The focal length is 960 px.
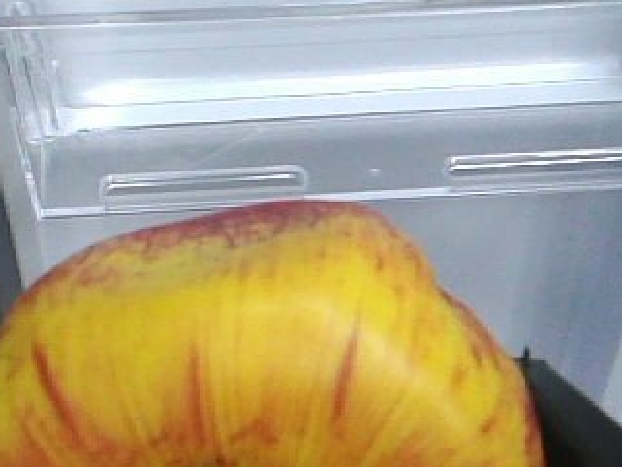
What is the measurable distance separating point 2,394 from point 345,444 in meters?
0.033

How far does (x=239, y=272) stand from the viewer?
9.3 cm

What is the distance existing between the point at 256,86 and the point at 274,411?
347 mm

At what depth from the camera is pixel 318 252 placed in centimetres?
9.6

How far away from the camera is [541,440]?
10.0 cm

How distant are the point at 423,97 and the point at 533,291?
0.190 metres

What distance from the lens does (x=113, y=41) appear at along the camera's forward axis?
0.403 m

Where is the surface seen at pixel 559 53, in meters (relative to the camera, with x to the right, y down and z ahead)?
(0.113, -0.082, 0.440)

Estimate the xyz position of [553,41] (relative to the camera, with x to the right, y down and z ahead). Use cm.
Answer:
(10.9, -8.7, 43.6)

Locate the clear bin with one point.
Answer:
(394, 107)

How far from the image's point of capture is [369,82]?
43.1 cm

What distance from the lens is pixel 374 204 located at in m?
0.488

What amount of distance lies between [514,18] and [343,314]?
363 mm

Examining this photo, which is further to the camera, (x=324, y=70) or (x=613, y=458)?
(x=324, y=70)

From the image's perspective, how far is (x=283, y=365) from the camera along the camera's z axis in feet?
0.288

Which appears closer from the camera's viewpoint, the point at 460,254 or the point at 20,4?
the point at 20,4

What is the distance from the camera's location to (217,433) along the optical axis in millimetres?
90
